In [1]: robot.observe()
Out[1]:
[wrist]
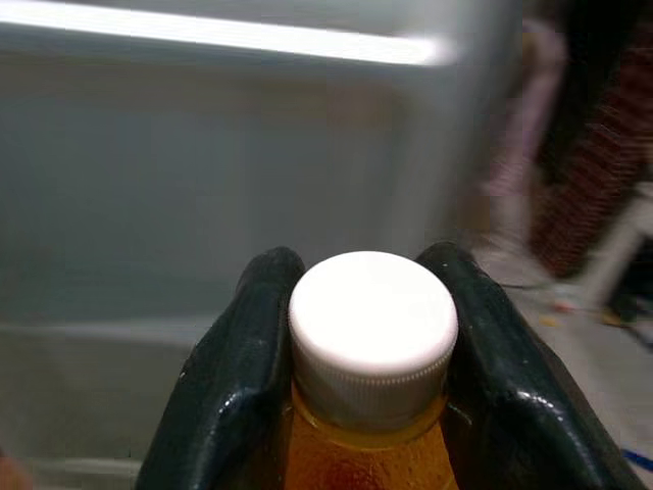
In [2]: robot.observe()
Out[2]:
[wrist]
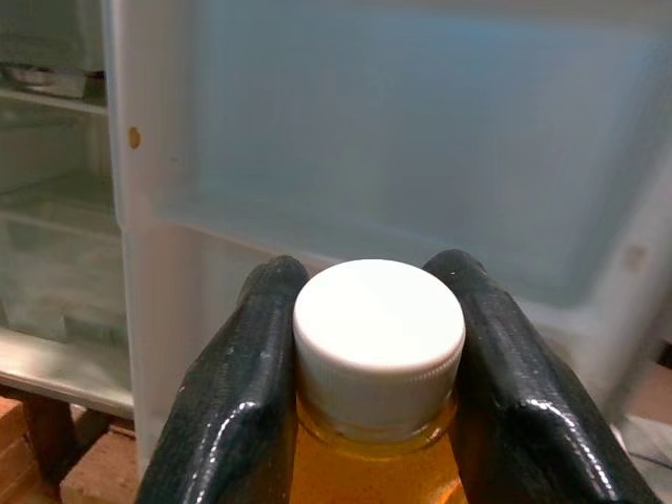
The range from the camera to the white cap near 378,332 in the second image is 65 millimeters.
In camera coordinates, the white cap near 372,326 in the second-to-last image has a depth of 64 millimeters.
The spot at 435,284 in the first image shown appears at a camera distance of 71 millimeters.
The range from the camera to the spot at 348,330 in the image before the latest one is 63 millimeters.
